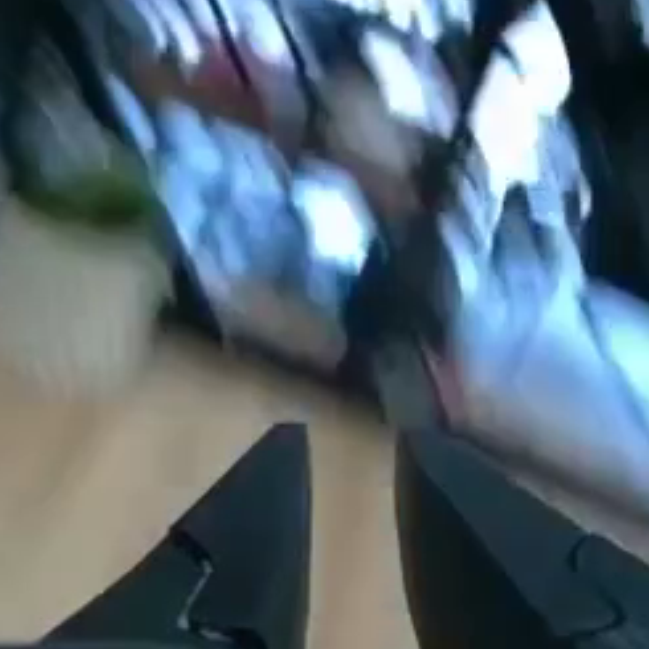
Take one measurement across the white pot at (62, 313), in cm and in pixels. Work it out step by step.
True span ≈ 12.2 cm
Edge pixels: (41, 384), (88, 229)
Apparent span = √((88 - 41)² + (384 - 229)²) = 162 px
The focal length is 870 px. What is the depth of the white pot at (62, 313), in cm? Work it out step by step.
Depth = focal length · true span / apparent span = 870 · 12.2 / 162 = 65.5 cm
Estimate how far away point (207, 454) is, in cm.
62.5
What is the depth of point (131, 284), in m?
0.659
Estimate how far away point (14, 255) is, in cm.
59.6
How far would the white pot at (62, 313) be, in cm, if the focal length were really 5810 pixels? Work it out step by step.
Depth = focal length · true span / apparent span = 5810 · 12.2 / 162 = 437.5 cm
